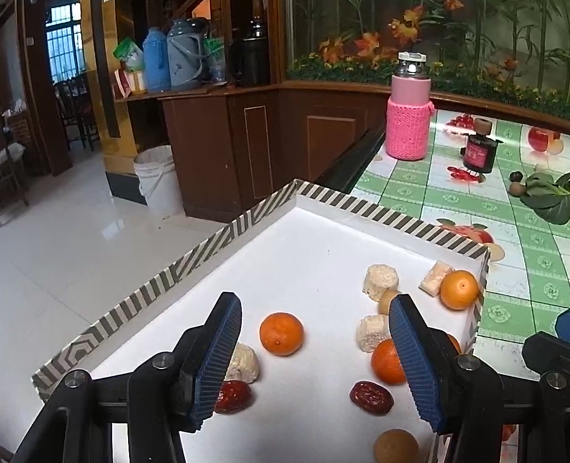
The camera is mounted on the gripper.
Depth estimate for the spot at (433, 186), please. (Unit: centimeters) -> about 43.6 centimeters
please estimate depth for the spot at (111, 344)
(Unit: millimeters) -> about 203 millimeters
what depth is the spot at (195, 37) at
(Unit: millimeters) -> about 1266 millimeters
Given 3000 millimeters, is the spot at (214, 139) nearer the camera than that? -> yep
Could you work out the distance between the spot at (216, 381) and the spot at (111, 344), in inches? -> about 6.5 inches
